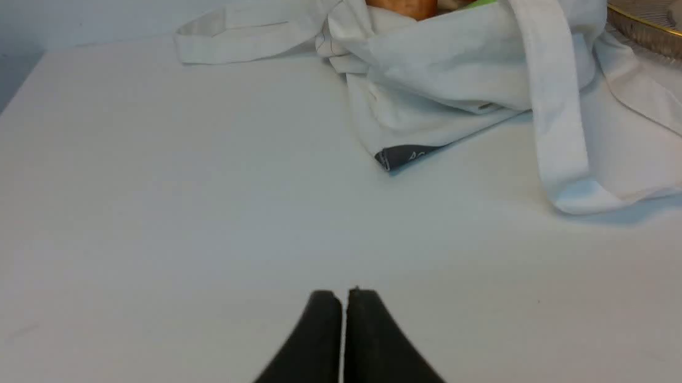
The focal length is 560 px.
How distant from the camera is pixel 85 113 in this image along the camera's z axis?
0.464m

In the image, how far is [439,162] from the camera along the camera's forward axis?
14.31 inches

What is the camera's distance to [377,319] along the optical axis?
0.099 m

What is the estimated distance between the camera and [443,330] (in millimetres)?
268

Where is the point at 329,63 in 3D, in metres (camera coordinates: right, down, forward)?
(-0.010, -0.111, 0.482)

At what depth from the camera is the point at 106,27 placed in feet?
1.853

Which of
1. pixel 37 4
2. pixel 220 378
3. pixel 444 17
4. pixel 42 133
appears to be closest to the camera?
pixel 220 378

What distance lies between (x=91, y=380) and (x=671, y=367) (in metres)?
0.265

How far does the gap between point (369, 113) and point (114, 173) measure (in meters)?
0.186

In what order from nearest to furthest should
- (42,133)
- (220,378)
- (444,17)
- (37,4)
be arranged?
(220,378), (444,17), (42,133), (37,4)

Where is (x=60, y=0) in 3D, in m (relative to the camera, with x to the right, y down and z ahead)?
(-0.274, -0.187, 0.543)

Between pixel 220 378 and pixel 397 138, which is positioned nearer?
pixel 220 378

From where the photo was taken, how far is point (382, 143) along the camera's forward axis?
1.220ft

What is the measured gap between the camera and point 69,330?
293 millimetres

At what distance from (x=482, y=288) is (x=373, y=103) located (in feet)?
0.534

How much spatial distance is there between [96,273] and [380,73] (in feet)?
0.716

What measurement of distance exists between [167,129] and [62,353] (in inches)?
7.88

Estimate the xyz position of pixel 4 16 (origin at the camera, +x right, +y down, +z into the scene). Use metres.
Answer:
(-0.335, -0.174, 0.553)

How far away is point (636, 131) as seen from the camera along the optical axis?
1.190ft

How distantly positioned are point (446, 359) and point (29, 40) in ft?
1.766

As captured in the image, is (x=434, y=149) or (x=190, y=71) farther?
(x=190, y=71)

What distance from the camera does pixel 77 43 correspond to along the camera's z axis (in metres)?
0.575
